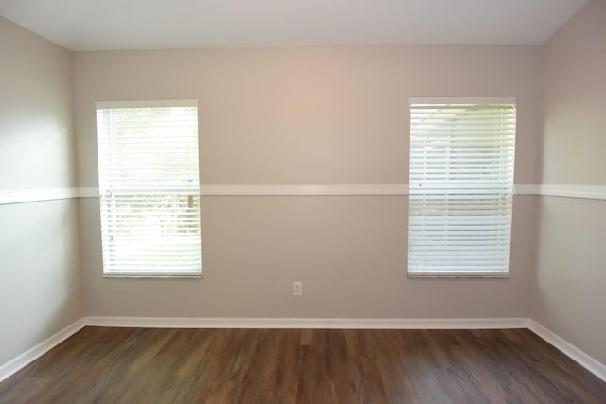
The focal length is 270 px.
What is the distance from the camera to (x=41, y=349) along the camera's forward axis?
2014mm

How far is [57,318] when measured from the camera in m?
2.16

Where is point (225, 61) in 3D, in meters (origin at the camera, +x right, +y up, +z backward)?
(-0.64, 1.15, -2.21)

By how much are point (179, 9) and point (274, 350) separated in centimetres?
256

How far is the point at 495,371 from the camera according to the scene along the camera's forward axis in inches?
71.2

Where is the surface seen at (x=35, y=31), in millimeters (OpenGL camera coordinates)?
(-1969, 1255, -1977)

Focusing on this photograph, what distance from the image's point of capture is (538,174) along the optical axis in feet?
7.30

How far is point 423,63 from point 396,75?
0.24 m

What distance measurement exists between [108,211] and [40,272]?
24.3 inches

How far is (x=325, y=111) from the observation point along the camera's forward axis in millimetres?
2211

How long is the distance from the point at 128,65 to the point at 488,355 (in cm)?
362

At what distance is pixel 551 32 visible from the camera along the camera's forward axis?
6.76 feet

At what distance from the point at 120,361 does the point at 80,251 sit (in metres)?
1.05

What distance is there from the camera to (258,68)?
221cm

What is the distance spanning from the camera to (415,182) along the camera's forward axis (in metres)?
2.26

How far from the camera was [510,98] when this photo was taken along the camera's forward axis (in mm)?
2201

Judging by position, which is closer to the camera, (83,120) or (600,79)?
(600,79)

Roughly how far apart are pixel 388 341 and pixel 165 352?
5.65ft

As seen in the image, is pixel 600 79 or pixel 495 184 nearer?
pixel 600 79

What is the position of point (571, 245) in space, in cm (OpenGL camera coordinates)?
(198, -32, -198)

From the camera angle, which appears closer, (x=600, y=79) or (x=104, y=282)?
(x=600, y=79)
